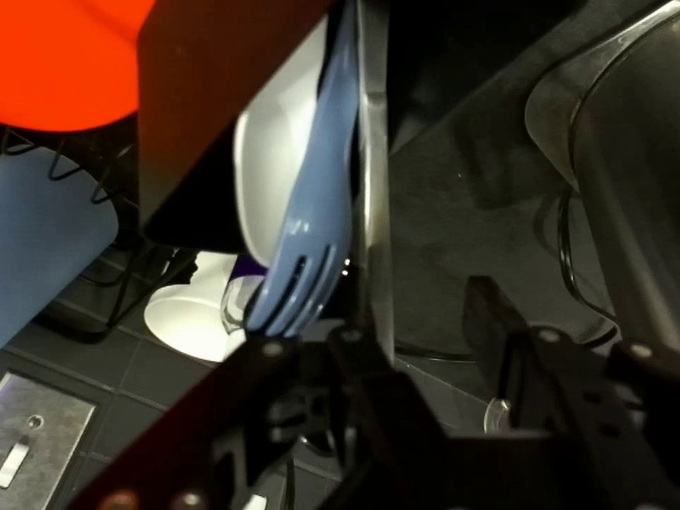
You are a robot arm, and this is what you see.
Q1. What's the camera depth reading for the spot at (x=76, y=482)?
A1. Approx. 13.7 inches.

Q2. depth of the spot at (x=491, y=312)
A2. Approx. 6.0 inches.

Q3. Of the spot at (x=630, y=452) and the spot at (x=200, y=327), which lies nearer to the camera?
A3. The spot at (x=630, y=452).

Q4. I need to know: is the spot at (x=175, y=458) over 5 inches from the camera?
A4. Nope.

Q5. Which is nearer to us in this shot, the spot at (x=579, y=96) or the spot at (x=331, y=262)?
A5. The spot at (x=331, y=262).

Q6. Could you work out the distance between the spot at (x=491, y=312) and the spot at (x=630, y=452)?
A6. Approx. 2.8 inches.

